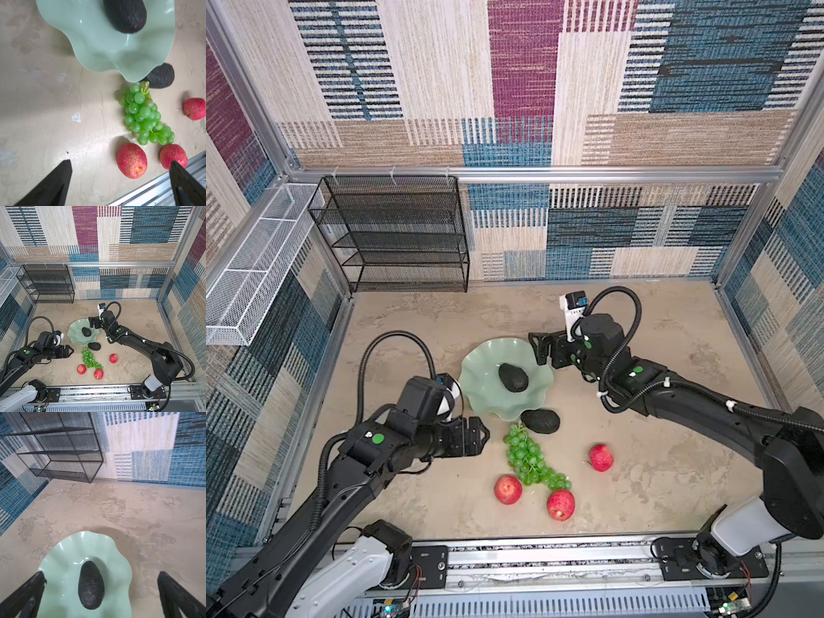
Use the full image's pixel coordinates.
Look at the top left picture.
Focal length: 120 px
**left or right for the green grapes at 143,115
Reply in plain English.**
With respect to the fingers, the green grapes at 143,115 is located on the right.

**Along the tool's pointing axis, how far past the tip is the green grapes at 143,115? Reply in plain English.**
Moving straight along its axis, the tool tip reaches the level of the green grapes at 143,115 after 10.6 centimeters.

